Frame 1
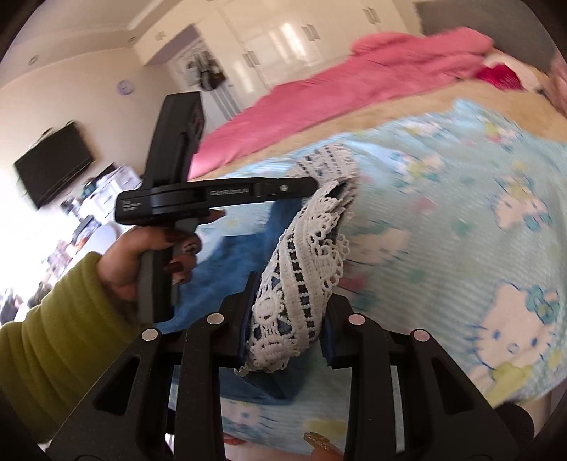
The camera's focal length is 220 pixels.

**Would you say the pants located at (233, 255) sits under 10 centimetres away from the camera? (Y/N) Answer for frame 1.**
N

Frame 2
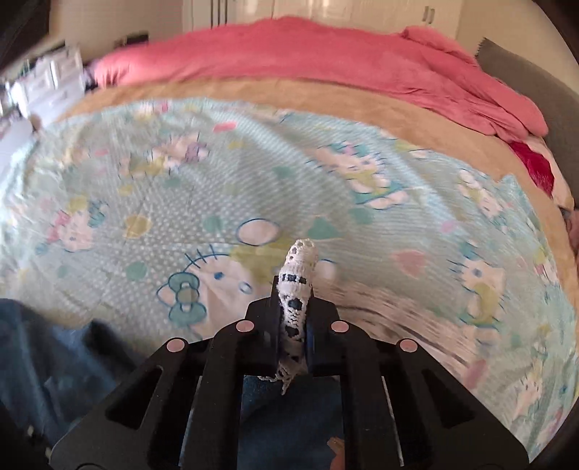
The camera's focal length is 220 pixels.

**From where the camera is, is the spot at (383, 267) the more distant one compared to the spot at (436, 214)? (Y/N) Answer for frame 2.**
N

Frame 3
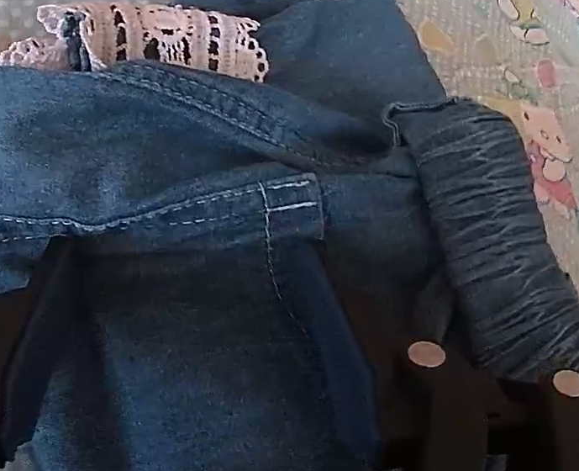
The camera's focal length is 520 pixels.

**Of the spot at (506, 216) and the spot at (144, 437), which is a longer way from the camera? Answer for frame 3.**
The spot at (506, 216)

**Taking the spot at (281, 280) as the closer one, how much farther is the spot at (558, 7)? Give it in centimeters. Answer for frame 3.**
Approximately 35.9 centimetres

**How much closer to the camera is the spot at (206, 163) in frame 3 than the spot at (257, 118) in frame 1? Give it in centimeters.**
65.0 centimetres

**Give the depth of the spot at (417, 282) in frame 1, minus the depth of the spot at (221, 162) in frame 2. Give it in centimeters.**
-7.1 centimetres

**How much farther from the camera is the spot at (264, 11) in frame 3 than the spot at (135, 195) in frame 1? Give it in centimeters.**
4.8 centimetres

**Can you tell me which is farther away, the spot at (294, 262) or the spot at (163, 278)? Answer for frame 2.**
The spot at (163, 278)

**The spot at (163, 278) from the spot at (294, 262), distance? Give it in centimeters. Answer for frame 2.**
Approximately 11.3 centimetres

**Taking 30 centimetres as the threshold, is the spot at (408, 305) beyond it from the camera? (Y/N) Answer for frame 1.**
N

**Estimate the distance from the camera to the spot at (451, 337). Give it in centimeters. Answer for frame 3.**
Approximately 15.1 centimetres

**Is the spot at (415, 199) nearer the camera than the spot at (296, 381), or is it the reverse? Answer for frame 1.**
The spot at (296, 381)

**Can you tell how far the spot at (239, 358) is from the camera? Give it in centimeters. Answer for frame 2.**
Approximately 6.4 centimetres

